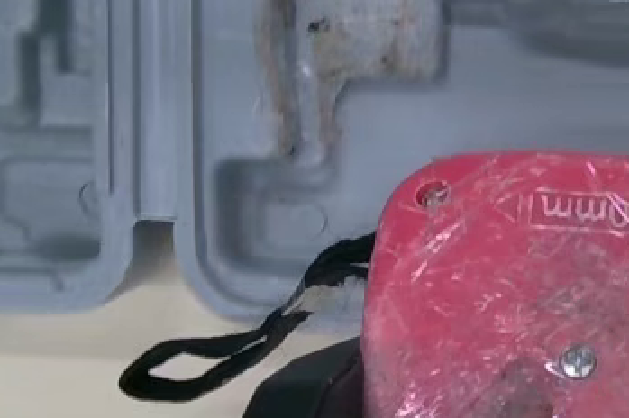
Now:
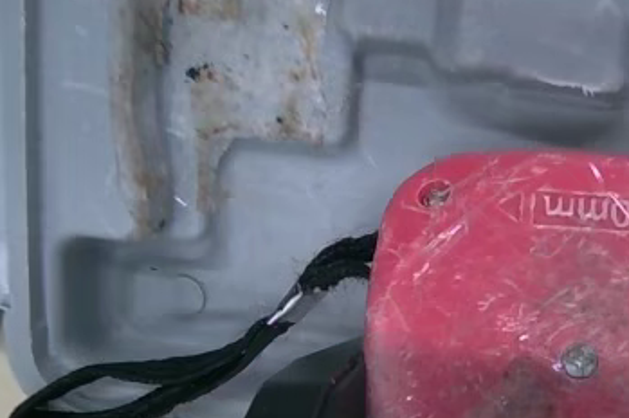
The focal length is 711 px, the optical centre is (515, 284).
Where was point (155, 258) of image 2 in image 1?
[285, 186]
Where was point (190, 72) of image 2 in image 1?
[311, 27]
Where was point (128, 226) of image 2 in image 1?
[270, 145]
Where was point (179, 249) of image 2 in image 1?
[304, 177]
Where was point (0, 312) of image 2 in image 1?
[171, 224]
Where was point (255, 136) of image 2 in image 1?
[364, 75]
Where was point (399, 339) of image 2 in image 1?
moved
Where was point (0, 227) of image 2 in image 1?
[170, 156]
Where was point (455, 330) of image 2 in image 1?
moved
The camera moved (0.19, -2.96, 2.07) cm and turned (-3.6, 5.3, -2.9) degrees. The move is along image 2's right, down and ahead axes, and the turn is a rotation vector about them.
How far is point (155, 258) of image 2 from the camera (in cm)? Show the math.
Match in image 1: (285, 186)
Lens distortion: small
With the camera's turn undone = (285, 186) rotated by (3.6, -5.3, 2.9) degrees = (213, 122)
Parallax in y = 122 − 258 = -136 px
Pixels from centre = 122 − 284 = -162 px
Depth = (focal length × move down − pixels from centre × move ahead) ÷ parallax = (711 × (-2.96) − (-162) × 2.07) ÷ (-136) = (-2104.56 − (-335.34)) ÷ (-136) = -1769.22 ÷ (-136) = 13.0 cm
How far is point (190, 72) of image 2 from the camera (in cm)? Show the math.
Match in image 1: (311, 27)
Lens distortion: small
With the camera's turn undone = (311, 27) rotated by (3.6, -5.3, 2.9) degrees = (247, -46)
Parallax in y = -46 − 72 = -118 px
Pixels from centre = -46 − 284 = -330 px
Depth = (focal length × move down − pixels from centre × move ahead) ÷ parallax = (711 × (-2.96) − (-330) × 2.07) ÷ (-118) = (-2104.56 − (-683.1)) ÷ (-118) = -1421.46 ÷ (-118) = 12.0 cm
